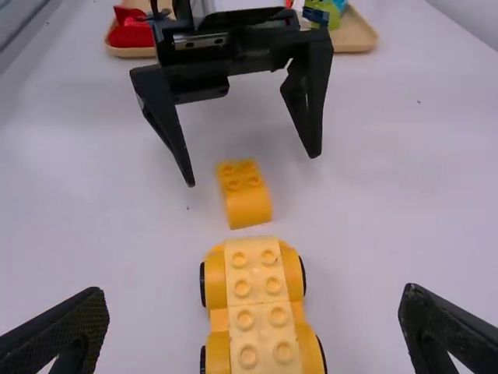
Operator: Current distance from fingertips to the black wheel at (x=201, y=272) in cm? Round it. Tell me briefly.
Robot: roughly 9 cm
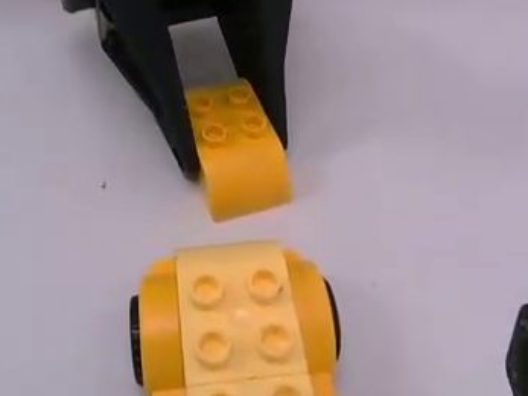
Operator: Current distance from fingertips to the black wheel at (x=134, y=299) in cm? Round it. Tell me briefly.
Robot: roughly 9 cm
